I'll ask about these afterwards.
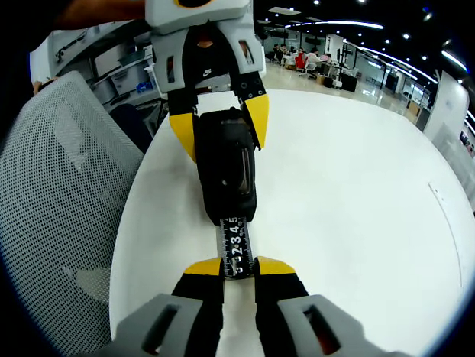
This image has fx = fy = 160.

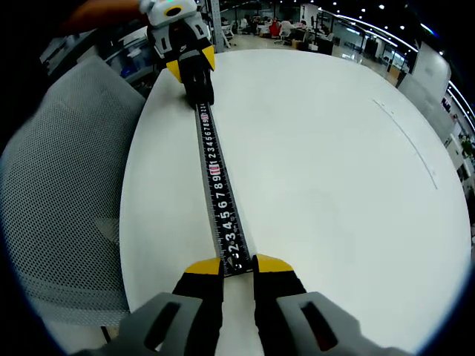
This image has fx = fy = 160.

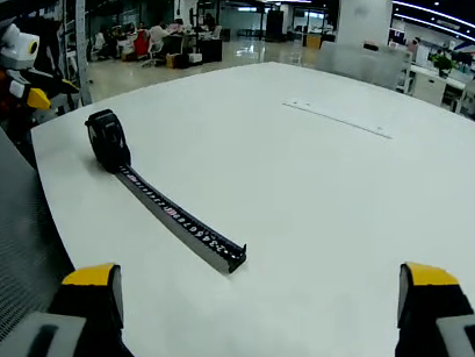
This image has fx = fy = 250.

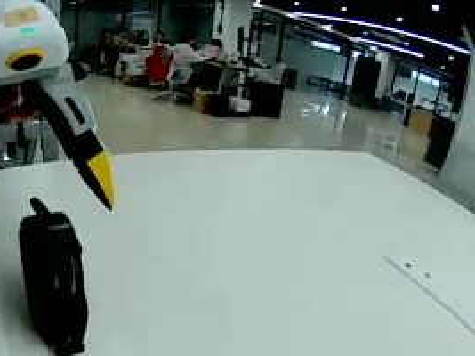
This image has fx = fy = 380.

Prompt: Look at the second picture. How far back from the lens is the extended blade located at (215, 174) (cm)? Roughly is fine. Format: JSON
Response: {"value_cm": 16}

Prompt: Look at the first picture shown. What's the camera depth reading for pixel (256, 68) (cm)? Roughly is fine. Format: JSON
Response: {"value_cm": 11}

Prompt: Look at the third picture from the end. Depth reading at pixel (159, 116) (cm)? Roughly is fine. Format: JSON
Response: {"value_cm": 24}

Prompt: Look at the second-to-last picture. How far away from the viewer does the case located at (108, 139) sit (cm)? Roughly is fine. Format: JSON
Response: {"value_cm": 33}

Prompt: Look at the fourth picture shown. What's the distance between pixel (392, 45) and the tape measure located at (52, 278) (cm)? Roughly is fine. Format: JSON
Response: {"value_cm": 704}

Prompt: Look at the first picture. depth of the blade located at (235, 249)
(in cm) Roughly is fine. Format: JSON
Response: {"value_cm": 11}

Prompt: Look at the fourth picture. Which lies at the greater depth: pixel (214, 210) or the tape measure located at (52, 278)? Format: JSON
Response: {"value": "pixel (214, 210)"}

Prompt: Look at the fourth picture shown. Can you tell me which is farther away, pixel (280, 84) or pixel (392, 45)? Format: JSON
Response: {"value": "pixel (392, 45)"}

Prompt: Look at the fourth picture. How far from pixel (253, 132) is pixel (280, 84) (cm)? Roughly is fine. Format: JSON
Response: {"value_cm": 127}

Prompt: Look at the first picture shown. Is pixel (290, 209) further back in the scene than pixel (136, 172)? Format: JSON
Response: {"value": false}

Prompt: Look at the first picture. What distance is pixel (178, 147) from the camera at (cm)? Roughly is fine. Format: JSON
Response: {"value_cm": 24}

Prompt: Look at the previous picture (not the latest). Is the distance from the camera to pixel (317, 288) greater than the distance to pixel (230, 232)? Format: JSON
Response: {"value": false}

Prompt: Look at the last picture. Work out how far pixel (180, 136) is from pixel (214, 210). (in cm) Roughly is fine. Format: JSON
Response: {"value_cm": 316}

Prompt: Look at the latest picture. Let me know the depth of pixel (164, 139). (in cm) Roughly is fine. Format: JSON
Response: {"value_cm": 342}

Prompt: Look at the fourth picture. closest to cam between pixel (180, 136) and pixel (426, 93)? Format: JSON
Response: {"value": "pixel (180, 136)"}

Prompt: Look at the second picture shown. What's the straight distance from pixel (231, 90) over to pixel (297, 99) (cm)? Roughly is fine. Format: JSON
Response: {"value_cm": 13}

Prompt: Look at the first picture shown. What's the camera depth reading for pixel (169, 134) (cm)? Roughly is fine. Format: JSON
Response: {"value_cm": 28}

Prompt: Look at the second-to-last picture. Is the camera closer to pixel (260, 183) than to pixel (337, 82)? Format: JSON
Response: {"value": true}

